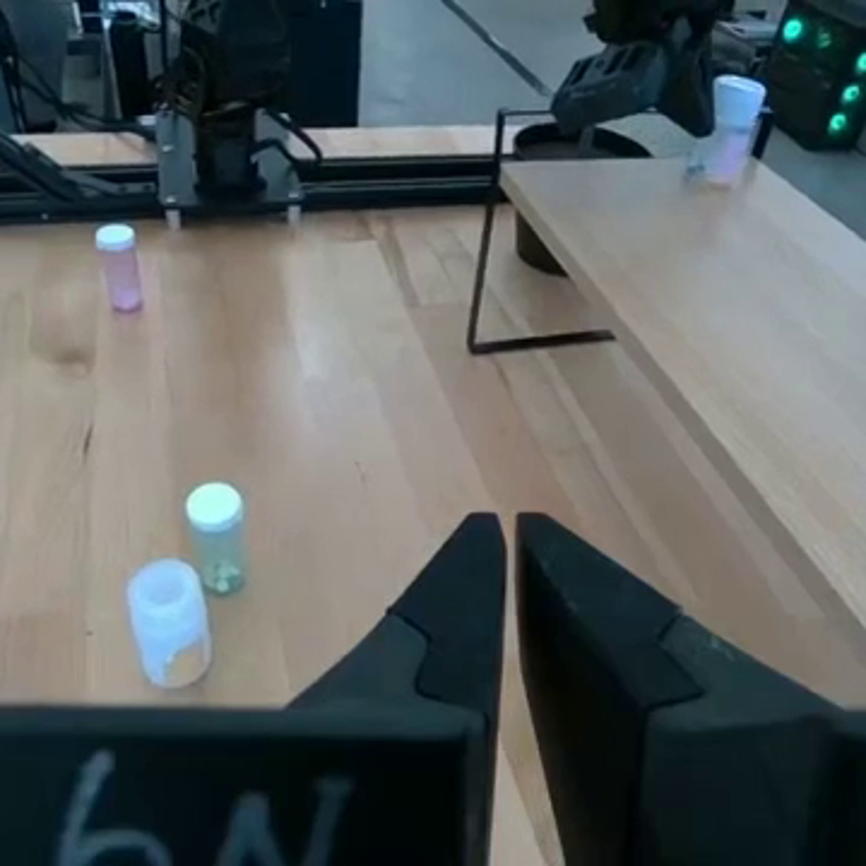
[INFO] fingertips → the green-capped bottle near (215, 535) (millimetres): 299
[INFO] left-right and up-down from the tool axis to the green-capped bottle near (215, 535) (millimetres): left: 115, down: 128
